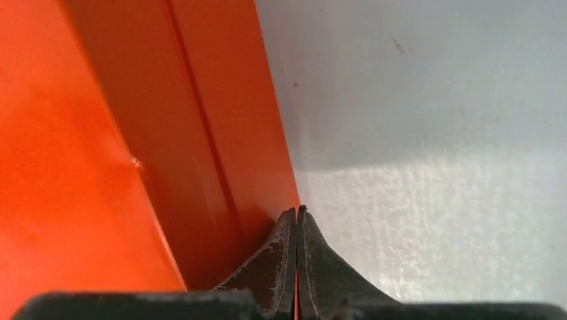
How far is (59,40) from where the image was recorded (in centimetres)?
7.6

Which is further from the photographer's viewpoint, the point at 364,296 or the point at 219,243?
the point at 219,243

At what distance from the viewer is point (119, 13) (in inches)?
3.26

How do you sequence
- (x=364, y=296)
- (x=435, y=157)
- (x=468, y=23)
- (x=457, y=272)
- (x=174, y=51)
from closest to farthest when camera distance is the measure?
(x=364, y=296)
(x=174, y=51)
(x=468, y=23)
(x=435, y=157)
(x=457, y=272)

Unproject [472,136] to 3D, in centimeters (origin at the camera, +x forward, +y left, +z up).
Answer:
(13.8, -6.7, 0.8)

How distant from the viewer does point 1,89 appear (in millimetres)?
90

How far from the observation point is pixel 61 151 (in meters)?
0.092

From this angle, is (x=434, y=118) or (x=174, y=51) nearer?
(x=174, y=51)

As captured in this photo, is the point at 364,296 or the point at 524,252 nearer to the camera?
the point at 364,296

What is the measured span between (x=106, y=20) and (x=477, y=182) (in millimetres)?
131

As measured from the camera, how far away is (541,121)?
0.128 m

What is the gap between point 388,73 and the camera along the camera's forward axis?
13.7cm

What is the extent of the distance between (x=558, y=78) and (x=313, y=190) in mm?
96

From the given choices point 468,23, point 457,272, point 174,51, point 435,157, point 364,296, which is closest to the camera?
point 364,296

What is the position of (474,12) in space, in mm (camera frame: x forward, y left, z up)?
(120, -59, 45)

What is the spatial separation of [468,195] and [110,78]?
129mm

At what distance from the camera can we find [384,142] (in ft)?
0.491

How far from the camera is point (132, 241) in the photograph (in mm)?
98

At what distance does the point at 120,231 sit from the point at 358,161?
9.3 cm

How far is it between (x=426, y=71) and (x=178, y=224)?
9.4cm

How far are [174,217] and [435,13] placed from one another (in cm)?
9.9

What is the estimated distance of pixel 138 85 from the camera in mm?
87

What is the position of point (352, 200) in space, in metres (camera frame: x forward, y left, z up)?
(0.166, -0.030, -0.017)
